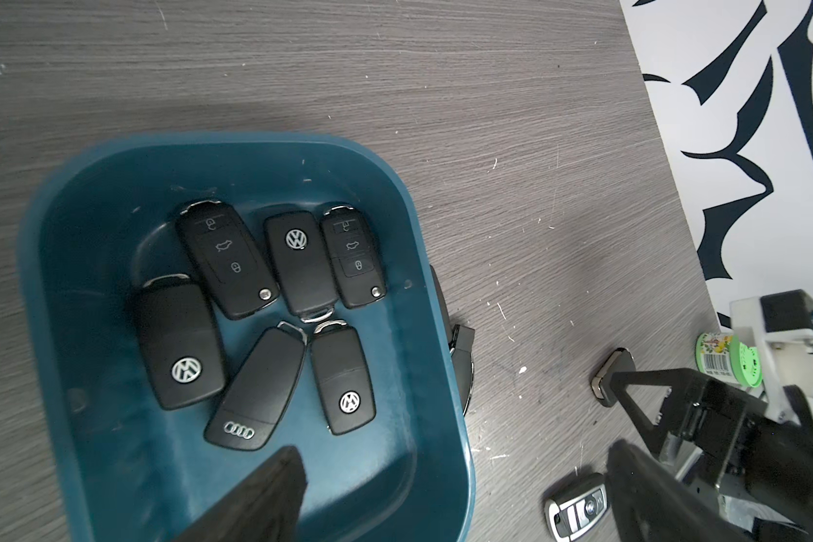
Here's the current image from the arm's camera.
gripper lateral delta to the plain black car key located at column 341, row 371: Left 71 mm
forward reach from fingertips to the plain black car key located at column 341, row 371: 104 mm
